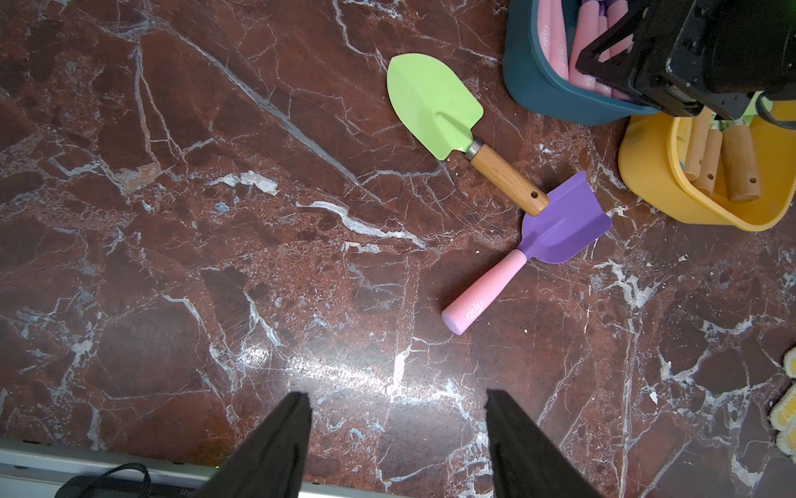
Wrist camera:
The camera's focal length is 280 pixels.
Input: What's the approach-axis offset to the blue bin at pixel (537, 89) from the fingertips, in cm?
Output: Approx. 22.1 centimeters.
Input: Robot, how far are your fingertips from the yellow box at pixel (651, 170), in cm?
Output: Approx. 33.5 centimeters.
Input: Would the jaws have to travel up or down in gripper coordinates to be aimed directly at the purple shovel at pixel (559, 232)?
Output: Down.
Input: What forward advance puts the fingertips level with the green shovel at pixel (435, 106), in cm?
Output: Approx. 23.8 centimeters.
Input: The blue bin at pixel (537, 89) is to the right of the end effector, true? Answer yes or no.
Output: Yes.
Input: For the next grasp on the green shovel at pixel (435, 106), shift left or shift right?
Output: Right.
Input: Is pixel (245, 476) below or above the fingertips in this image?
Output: Below.
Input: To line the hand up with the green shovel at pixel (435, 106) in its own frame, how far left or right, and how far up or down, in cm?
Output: 3.8 centimeters right; 8.1 centimeters up.
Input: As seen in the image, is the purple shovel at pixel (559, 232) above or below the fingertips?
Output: Above.
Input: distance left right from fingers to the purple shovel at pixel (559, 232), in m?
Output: 0.174 meters right.
